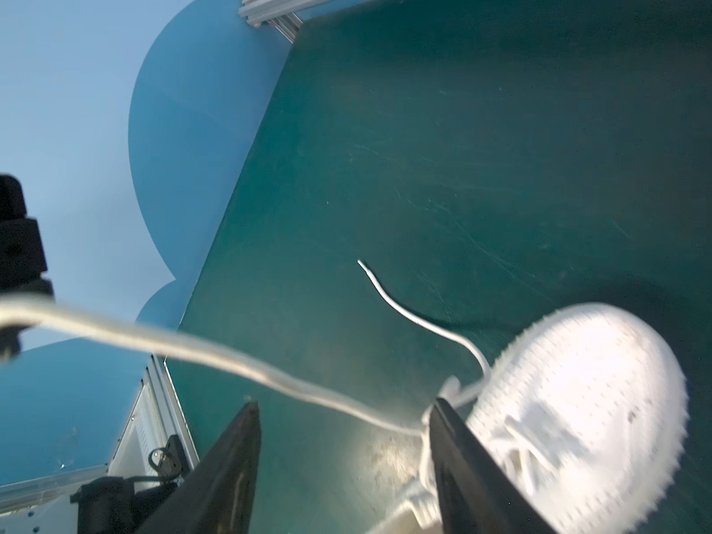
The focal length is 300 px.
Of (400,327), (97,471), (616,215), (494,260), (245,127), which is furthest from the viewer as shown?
(97,471)

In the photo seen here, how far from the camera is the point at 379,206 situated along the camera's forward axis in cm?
34.9

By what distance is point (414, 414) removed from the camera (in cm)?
28.2

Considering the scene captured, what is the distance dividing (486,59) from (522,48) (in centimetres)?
3.2

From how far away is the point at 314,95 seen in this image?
476 millimetres

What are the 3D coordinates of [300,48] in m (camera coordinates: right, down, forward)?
(-0.105, -0.387, 0.534)

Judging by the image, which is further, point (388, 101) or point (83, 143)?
point (83, 143)

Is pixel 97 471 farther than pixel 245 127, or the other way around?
pixel 97 471

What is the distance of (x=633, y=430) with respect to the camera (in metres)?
0.177

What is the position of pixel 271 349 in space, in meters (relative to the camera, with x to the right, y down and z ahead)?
(-0.118, 0.105, 0.420)

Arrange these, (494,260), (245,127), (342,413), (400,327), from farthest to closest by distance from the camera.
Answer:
(245,127), (342,413), (400,327), (494,260)

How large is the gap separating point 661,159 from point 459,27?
236 mm

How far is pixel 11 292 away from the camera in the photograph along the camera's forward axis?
0.391 ft

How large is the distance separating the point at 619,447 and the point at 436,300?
0.142 meters

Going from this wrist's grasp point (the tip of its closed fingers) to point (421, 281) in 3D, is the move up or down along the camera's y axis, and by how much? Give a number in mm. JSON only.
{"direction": "up", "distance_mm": 32}

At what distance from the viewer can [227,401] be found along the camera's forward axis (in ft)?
1.512

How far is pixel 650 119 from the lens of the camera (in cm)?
21.4

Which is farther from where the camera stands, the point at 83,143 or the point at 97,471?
the point at 97,471

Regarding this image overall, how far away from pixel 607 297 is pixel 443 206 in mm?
141

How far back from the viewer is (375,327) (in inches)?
12.70

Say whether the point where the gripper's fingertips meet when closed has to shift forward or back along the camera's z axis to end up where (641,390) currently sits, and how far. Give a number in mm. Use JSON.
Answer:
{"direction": "forward", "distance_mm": 80}

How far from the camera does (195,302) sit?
1.944 feet

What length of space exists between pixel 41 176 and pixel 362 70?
0.520m

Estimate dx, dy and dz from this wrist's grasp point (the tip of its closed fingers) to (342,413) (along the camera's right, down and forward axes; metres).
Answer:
(-0.009, 0.100, 0.231)

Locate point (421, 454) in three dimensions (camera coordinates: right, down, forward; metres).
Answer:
(0.055, 0.147, 0.269)

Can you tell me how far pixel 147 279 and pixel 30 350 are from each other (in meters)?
0.209

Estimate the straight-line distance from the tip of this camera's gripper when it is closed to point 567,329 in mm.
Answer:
170
